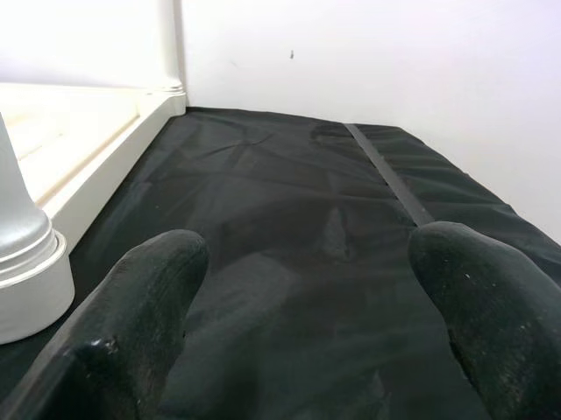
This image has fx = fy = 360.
depth excess of the point at (x=318, y=69) over the point at (x=287, y=203) - 27.1 cm
true distance the point at (x=287, y=203) to the point at (x=338, y=356) - 17.7 cm
the point at (x=229, y=150) z-depth - 45.7 cm
depth at the point at (x=169, y=339) - 7.5 cm
nearer item, the point at (x=338, y=356) vs the point at (x=438, y=306) - the point at (x=438, y=306)
